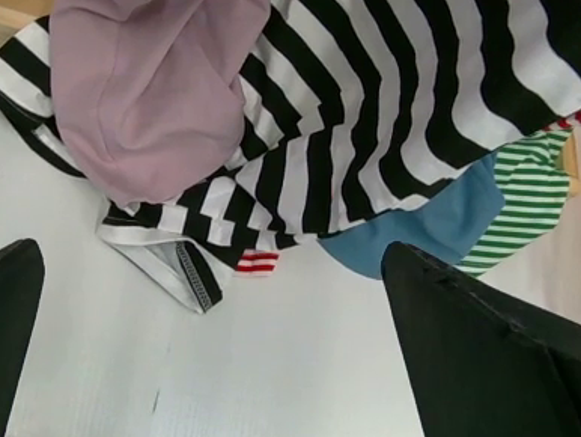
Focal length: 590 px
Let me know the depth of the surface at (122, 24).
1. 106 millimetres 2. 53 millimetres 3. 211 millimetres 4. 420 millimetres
4
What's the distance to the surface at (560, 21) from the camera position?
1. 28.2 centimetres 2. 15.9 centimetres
1
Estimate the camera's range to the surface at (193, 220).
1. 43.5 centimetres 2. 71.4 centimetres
1
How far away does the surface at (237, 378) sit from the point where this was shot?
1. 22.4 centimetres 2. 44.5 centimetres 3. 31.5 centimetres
2
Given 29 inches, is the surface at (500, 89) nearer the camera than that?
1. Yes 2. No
1
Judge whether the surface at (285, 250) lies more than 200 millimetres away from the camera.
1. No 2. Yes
2
